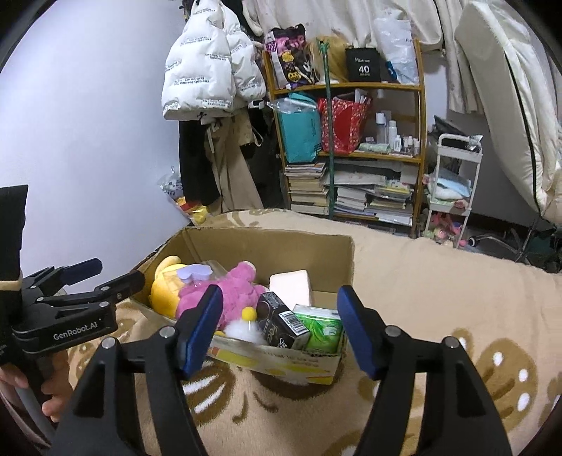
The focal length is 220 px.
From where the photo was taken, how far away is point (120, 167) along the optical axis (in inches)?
34.00

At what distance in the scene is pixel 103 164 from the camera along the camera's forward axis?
78.2 centimetres

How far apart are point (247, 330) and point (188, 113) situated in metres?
0.819

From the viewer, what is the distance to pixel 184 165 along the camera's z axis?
3.175 feet

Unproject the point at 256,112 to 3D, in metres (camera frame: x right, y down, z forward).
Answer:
(-0.127, -0.659, 1.047)

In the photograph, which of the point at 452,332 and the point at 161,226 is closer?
the point at 452,332

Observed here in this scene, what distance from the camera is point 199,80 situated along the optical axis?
61.4 centimetres

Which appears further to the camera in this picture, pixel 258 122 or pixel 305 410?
pixel 258 122

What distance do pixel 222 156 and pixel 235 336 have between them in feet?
3.249

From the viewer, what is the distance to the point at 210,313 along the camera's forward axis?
9.3 centimetres

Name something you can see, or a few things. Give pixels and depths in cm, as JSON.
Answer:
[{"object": "black pack", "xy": [281, 324], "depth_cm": 18.8}, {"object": "blanket", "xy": [422, 281], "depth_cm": 29.7}, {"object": "box", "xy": [267, 246], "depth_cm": 28.3}]

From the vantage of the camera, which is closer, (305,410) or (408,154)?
(305,410)

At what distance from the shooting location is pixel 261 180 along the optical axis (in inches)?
45.64

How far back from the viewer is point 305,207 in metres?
1.148

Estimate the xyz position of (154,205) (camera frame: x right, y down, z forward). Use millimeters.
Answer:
(-724, -160, 1087)

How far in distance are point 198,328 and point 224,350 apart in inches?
5.65

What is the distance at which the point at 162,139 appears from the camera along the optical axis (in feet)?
3.334

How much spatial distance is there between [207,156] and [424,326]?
3.500 feet
